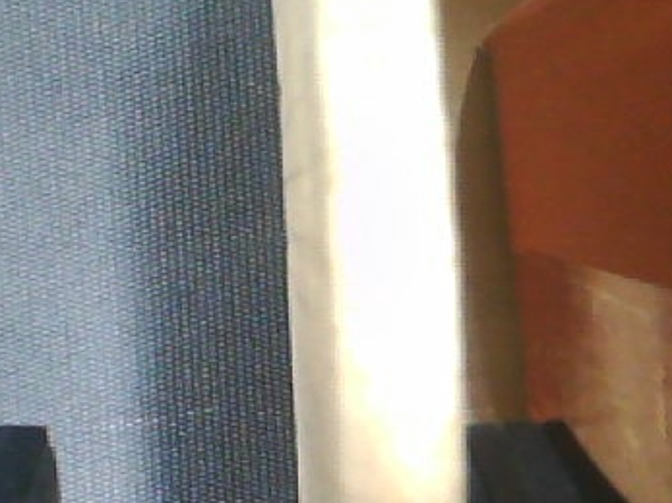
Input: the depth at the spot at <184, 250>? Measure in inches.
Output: 9.6
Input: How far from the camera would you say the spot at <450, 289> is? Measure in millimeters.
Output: 84
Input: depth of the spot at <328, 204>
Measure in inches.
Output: 3.4
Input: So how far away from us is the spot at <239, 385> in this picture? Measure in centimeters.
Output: 24.7
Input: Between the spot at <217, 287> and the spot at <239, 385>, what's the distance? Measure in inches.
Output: 1.0
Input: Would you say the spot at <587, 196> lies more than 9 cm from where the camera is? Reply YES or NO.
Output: YES
